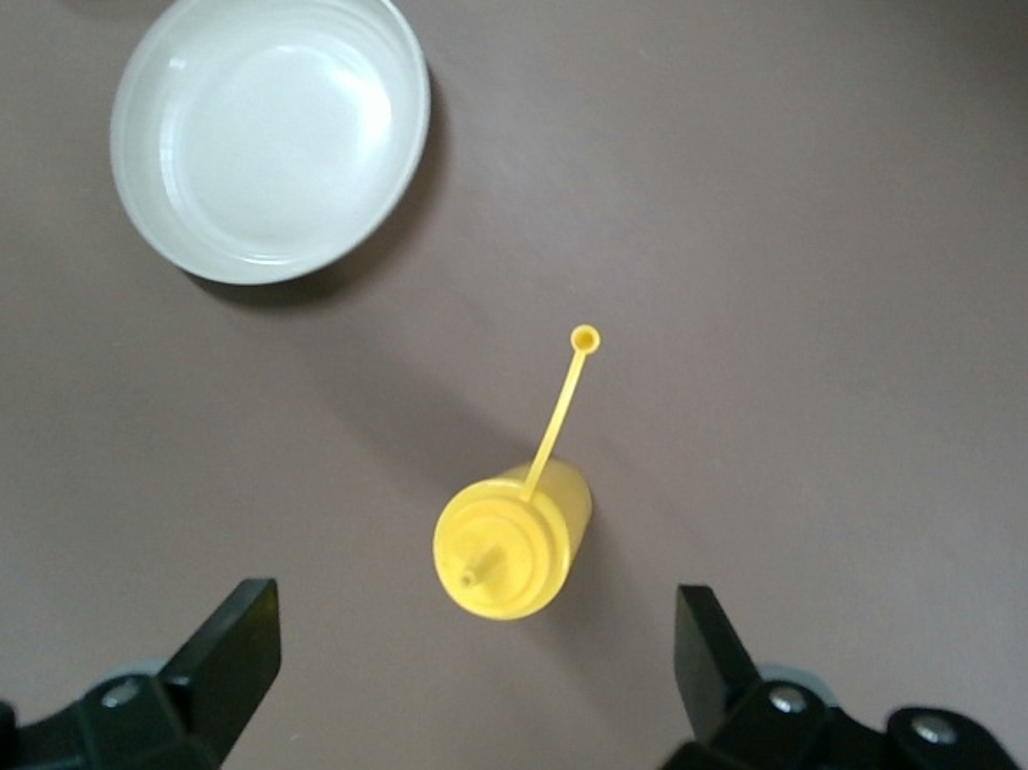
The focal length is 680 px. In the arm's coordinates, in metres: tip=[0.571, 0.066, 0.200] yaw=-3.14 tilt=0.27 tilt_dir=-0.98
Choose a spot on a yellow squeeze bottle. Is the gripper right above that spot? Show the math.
Yellow squeeze bottle: at (510, 541)
Spot straight below the gripper: (517, 559)
Error right in the image ≈ -0.002 m
Error up in the image ≈ 0.005 m
Image right, in the arm's axes = (cos(yaw), sin(yaw)) = (cos(-3.14), sin(-3.14)) = (-1.000, -0.002)
Image up, in the arm's axes = (-sin(yaw), cos(yaw)) = (0.002, -1.000)
Move = error right × image right + error up × image up = -0.002 × (-1.000, -0.002) + 0.005 × (0.002, -1.000) = (0.002, -0.005) m
Goal = tip + move = (0.571, 0.066) + (0.002, -0.005) = (0.573, 0.061) m
Length of the move = √(0.002² + (-0.005)²) = 0.005 m
Lined up (within 0.02 m)? 0.005 < 0.02, so yes
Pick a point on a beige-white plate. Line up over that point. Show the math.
Beige-white plate: at (268, 121)
Spot straight below the gripper: (517, 559)
Error right in the image ≈ -0.180 m
Error up in the image ≈ 0.231 m
Image right, in the arm's axes = (cos(yaw), sin(yaw)) = (cos(-3.14), sin(-3.14)) = (-1.000, -0.002)
Image up, in the arm's axes = (-sin(yaw), cos(yaw)) = (0.002, -1.000)
Move = error right × image right + error up × image up = -0.180 × (-1.000, -0.002) + 0.231 × (0.002, -1.000) = (0.180, -0.231) m
Goal = tip + move = (0.571, 0.066) + (0.180, -0.231) = (0.751, -0.165) m
Length of the move = √(0.180² + (-0.231)²) = 0.293 m
Already lined up (within 0.02 m)? 0.293 ≥ 0.02, so no
